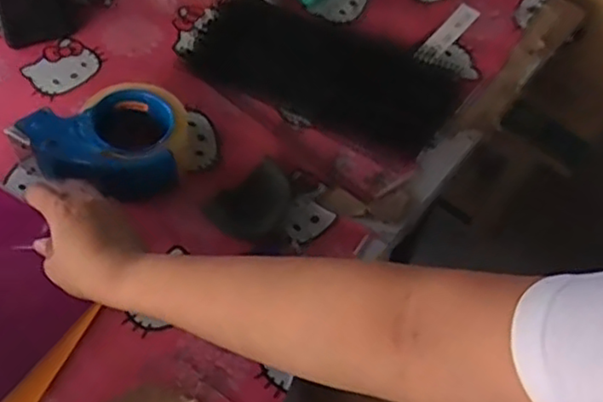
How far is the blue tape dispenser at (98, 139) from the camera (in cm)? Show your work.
Endpoints: (20, 163), (186, 112)
True size ≈ 17.3 cm
Size in the image = √((186 - 20)² + (163 - 112)²) = 174 px
Focal length ≈ 650 px
Distance = focal length · true size / size in the image = 650 · 17.3 / 174 = 64.6 cm
